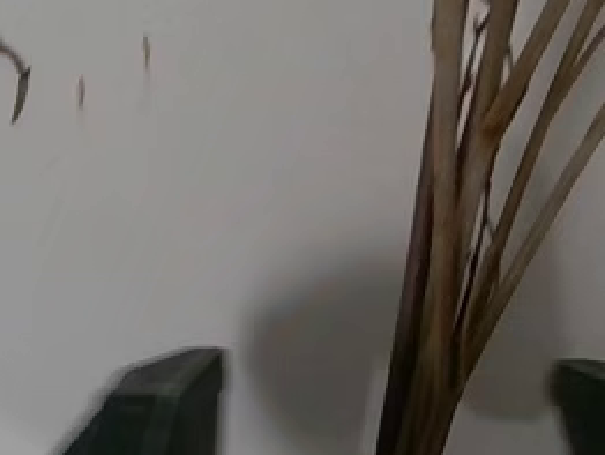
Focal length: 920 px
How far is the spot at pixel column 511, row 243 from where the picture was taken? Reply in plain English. The camera sees the spot at pixel column 511, row 243 at a depth of 11.6 cm.
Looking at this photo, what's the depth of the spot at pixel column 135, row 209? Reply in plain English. The z-distance from the camera to the spot at pixel column 135, row 209 is 12.8 cm.
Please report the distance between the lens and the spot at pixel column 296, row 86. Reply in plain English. Relative to the camera, the spot at pixel column 296, row 86 sits at a depth of 12.5 cm.
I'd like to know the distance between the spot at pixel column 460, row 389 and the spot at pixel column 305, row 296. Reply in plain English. Straight-line distance, the spot at pixel column 460, row 389 to the spot at pixel column 305, row 296: 2.4 cm.
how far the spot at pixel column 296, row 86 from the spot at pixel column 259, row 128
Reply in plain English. Going straight from the spot at pixel column 296, row 86 to the spot at pixel column 259, row 128 covers 0.7 cm.
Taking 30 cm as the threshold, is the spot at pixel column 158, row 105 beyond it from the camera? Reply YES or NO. NO
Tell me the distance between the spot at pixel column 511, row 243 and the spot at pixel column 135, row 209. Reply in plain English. The spot at pixel column 511, row 243 and the spot at pixel column 135, row 209 sit about 5.1 cm from each other.
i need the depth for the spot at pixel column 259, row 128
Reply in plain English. Seen from the camera, the spot at pixel column 259, row 128 lies at a depth of 12.5 cm.
